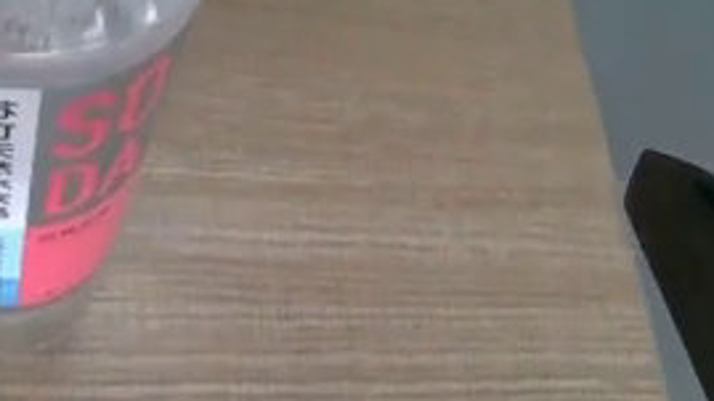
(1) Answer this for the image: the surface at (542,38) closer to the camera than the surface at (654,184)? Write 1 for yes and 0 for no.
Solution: 0
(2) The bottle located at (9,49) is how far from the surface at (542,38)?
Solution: Looks like 11.2in.
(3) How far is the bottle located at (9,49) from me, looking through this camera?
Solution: Around 4.1in.
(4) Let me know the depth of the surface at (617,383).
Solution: The camera is 12.0in from the surface at (617,383).
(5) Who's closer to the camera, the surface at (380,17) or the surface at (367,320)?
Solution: Pretty sure it's the surface at (367,320).
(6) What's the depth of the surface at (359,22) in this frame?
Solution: Somewhere near 12.9in.
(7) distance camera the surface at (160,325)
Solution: Close to 9.9in.
